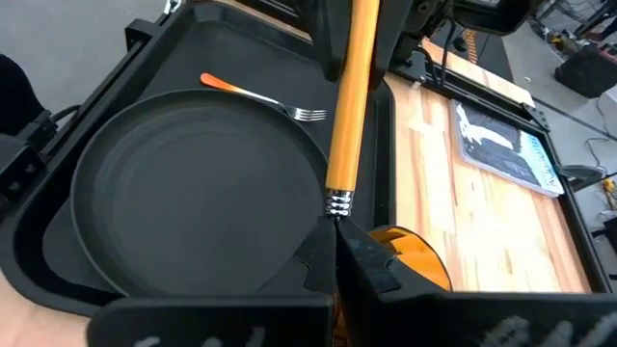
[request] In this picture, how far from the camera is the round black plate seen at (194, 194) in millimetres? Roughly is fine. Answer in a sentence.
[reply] The camera is 316 millimeters from the round black plate seen at (194, 194).
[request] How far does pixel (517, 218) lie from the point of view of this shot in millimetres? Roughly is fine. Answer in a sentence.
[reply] The depth is 508 millimeters.
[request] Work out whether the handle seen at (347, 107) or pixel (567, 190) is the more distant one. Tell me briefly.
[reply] Probably pixel (567, 190).
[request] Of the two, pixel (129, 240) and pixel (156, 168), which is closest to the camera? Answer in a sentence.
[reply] Pixel (129, 240) is closer to the camera.
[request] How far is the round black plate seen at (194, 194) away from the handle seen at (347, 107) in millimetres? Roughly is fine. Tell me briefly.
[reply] Somewhere around 257 millimeters.
